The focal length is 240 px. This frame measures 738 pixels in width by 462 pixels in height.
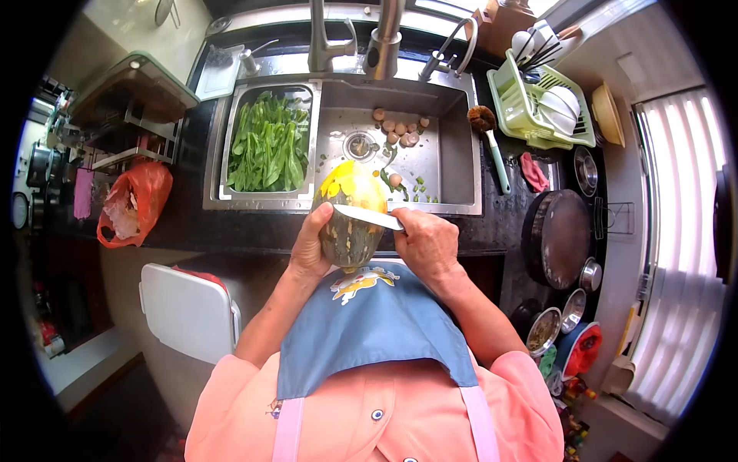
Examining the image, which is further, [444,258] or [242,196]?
[242,196]

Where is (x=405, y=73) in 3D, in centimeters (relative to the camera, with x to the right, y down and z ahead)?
(9.2, -44.2, 58.4)

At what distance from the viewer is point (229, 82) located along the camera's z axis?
474 mm

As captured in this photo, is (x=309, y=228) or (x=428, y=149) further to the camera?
(x=428, y=149)

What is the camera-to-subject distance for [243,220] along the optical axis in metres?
0.512

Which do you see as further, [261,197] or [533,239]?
[533,239]

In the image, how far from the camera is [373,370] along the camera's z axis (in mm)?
205

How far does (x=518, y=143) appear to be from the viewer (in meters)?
0.626

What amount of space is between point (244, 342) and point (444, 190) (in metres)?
0.744

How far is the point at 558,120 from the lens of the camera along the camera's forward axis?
534mm

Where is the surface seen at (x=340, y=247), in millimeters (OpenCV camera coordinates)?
(-46, 31, 335)

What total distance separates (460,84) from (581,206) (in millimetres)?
637

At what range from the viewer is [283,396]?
0.175 m

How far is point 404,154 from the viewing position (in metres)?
0.799

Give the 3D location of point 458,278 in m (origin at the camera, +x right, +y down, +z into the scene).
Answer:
(0.127, 0.080, 0.331)

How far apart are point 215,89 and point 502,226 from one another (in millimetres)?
918

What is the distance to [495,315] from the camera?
0.328 metres

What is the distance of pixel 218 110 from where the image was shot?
0.485 metres

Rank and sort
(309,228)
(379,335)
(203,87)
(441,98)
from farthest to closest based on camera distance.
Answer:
(441,98), (203,87), (309,228), (379,335)

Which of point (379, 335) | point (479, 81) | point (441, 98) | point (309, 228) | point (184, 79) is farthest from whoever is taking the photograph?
point (441, 98)

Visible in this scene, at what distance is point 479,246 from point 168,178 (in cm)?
86.9

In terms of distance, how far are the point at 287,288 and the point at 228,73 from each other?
0.603 m

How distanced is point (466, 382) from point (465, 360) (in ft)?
0.116
